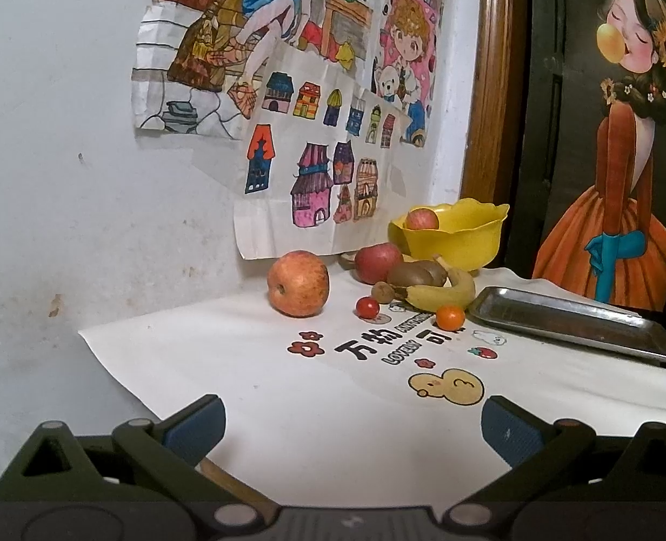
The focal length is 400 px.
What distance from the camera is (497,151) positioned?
806mm

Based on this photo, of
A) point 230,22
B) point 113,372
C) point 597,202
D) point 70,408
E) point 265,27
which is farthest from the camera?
point 597,202

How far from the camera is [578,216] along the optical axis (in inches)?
39.11

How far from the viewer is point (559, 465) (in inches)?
2.80

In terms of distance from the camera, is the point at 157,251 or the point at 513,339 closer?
the point at 157,251

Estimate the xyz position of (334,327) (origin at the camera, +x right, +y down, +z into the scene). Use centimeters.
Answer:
(0.2, 5.7, 39.9)

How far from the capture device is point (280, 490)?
0.178 m

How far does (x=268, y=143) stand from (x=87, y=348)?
0.957 ft

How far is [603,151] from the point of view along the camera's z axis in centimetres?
94.3

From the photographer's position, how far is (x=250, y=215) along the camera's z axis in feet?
1.448

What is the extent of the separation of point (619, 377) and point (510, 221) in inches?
29.18

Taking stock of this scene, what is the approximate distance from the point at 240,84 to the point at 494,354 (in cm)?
38.5

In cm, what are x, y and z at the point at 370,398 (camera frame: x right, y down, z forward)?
(2.7, 9.2, 27.6)

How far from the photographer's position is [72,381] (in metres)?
0.294

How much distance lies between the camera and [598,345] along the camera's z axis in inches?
15.59

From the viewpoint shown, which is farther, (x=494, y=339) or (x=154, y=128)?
(x=494, y=339)

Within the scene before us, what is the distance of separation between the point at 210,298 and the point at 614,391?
0.432 m

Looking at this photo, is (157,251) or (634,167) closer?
(157,251)

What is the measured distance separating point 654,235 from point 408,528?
139.5 cm

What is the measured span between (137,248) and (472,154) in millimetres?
736

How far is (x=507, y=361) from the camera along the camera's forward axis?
366 mm

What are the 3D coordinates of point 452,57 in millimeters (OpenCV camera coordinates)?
(268, -502, 811)

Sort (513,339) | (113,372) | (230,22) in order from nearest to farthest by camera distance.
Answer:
(113,372) < (230,22) < (513,339)
